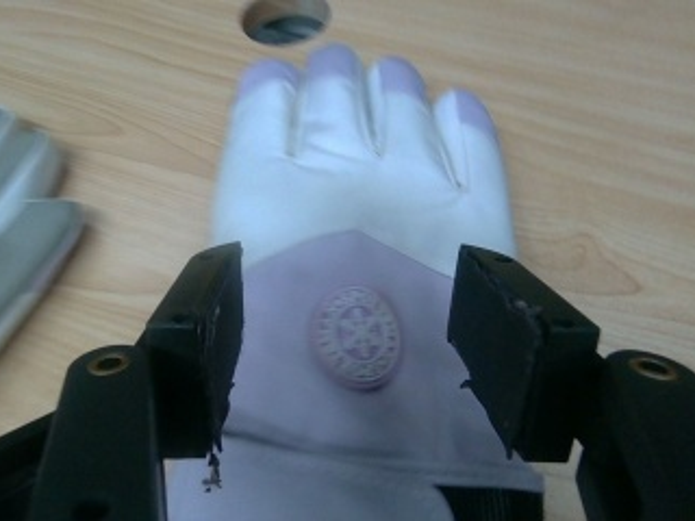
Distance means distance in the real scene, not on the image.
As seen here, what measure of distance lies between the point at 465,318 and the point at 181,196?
15.0 cm

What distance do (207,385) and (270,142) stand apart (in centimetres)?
11.7

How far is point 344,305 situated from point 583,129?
0.150 meters

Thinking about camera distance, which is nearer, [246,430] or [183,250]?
[246,430]

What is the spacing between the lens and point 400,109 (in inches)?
7.21

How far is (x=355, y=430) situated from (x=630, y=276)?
125 millimetres

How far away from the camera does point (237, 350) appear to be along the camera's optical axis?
0.093m

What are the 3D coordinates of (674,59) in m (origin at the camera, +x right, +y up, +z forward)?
(0.154, 0.095, 0.239)

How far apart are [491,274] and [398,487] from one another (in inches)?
2.59

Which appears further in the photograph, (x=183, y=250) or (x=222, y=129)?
(x=222, y=129)

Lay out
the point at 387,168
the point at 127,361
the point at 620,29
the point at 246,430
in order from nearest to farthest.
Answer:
the point at 127,361 < the point at 246,430 < the point at 387,168 < the point at 620,29

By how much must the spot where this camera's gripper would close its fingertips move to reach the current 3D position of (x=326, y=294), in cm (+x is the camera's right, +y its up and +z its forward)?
(-0.4, -0.4, 2.8)

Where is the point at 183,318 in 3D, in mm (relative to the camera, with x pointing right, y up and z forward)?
(-25, -9, 71)

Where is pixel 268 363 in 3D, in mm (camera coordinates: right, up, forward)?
(-23, -29, 133)

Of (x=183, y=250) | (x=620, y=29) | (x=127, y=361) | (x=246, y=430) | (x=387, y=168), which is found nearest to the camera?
(x=127, y=361)

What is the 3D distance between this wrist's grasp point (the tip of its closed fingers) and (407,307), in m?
0.038

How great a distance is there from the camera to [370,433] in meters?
0.127

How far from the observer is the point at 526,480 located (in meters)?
0.118

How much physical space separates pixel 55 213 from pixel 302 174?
105 mm

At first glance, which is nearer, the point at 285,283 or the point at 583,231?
the point at 285,283

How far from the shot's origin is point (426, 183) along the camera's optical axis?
0.539 feet

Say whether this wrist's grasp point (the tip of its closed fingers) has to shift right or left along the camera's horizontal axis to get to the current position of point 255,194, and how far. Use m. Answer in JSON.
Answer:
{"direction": "left", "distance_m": 0.029}

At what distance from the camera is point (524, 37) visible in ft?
0.811

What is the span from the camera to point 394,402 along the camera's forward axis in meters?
0.131

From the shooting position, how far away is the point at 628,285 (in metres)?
0.184

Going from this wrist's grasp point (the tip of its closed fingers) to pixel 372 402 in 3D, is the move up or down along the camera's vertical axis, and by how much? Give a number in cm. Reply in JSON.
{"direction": "down", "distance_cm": 3.3}

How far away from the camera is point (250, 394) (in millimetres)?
130
